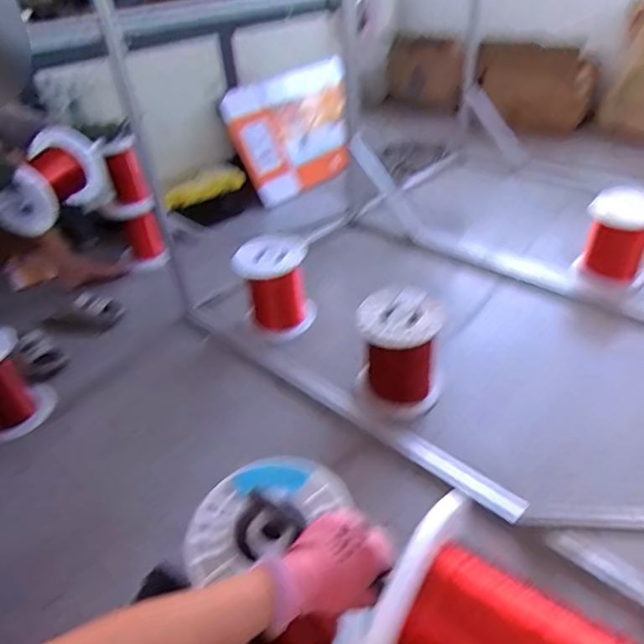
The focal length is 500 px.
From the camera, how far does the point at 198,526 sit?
21.12 inches

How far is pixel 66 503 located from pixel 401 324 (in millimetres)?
845

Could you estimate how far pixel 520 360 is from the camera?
1.341 meters

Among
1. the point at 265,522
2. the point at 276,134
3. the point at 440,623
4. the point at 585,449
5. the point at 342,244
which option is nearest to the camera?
the point at 440,623

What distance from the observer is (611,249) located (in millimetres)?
1501

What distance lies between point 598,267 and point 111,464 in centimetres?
149.0

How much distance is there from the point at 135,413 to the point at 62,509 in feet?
0.929

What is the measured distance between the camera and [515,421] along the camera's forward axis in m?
1.186

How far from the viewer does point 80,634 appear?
1.122ft

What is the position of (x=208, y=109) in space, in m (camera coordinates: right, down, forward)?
(-0.455, -0.851, 2.007)

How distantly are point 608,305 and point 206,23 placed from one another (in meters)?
1.757

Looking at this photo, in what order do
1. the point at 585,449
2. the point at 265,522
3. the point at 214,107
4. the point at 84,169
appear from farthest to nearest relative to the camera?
the point at 214,107
the point at 84,169
the point at 585,449
the point at 265,522

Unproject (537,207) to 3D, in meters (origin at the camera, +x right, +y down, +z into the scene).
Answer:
(0.893, -0.475, 2.083)

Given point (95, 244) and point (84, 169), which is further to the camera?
point (95, 244)

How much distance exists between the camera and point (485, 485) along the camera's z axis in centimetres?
104.7

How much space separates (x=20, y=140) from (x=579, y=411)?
162.3 cm

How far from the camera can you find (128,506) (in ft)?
3.594

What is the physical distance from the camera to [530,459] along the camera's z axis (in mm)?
1121

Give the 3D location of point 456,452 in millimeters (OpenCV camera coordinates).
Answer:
(310, 300, 1154)

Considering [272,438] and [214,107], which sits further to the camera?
[214,107]

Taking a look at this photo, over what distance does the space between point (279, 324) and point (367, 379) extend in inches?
13.40

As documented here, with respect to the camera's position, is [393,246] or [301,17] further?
[301,17]

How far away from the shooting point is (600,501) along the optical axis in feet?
3.333
